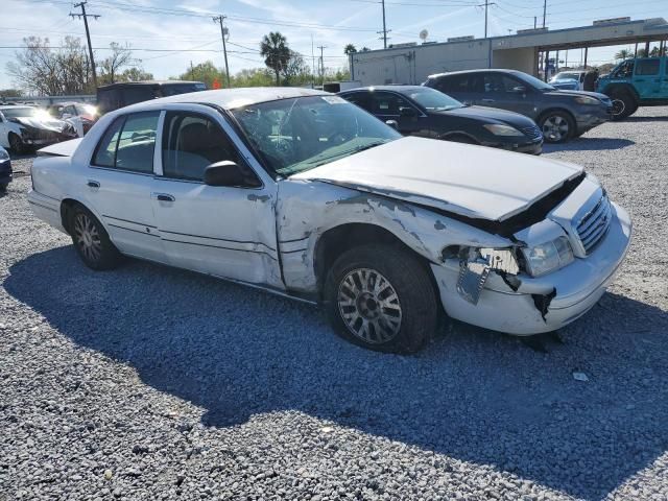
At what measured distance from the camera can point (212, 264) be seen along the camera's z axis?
4.04 meters

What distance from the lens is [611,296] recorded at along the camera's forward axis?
389 cm

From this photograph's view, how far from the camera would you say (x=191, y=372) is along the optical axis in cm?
339

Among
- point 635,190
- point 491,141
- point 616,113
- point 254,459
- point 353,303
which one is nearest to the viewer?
point 254,459

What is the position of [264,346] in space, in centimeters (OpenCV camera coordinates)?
(-47, 65, 363)

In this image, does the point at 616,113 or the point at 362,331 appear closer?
the point at 362,331

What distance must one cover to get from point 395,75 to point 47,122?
74.2 ft

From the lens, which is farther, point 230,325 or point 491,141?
point 491,141

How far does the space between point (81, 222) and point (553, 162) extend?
4330 mm

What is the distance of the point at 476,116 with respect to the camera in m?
8.86

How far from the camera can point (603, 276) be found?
9.92 feet

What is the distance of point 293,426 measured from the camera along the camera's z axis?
109 inches

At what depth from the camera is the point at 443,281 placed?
3.02 m

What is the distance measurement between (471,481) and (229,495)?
106 cm

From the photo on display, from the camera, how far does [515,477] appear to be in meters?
2.29

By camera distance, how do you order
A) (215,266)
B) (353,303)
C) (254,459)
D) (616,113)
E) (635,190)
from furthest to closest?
(616,113)
(635,190)
(215,266)
(353,303)
(254,459)

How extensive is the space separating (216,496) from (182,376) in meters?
1.14

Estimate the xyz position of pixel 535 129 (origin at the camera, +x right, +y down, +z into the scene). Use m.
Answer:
(3.49, -2.09, 9.20)

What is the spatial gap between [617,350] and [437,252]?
132cm

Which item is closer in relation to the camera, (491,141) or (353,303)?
(353,303)

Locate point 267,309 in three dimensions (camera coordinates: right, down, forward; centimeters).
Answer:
(-52, 46, 418)

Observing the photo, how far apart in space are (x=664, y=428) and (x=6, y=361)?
13.2ft

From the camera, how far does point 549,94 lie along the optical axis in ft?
39.4
